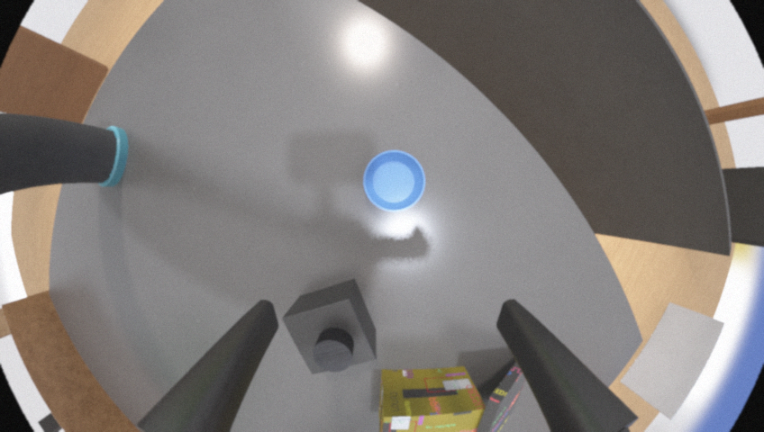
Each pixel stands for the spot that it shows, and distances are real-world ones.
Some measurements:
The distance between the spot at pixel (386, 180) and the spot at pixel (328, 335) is 14.2 centimeters.
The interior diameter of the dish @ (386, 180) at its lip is 5.2 centimeters.
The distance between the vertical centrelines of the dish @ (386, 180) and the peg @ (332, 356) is 14.1 centimeters.
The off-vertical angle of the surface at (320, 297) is 0 degrees.
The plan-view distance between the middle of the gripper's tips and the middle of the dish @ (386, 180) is 6.6 centimeters.
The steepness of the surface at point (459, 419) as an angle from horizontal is 0 degrees.
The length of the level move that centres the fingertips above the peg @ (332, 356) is 7.6 centimeters.
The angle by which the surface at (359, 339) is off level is 1 degree.
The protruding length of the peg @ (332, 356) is 2.1 centimeters.
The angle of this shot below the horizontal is 87 degrees.
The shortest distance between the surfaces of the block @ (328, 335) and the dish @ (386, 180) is 7.1 centimeters.
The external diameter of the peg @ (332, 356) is 3.0 centimeters.
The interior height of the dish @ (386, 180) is 1.1 centimeters.
